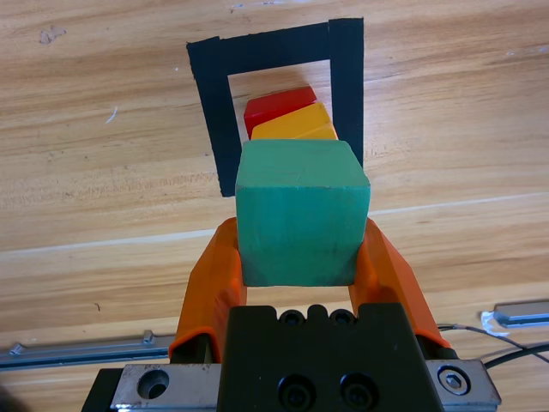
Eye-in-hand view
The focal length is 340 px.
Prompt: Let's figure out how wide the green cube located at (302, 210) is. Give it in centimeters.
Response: 3.9 centimeters.

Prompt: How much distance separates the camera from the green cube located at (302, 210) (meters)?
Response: 0.101 meters.

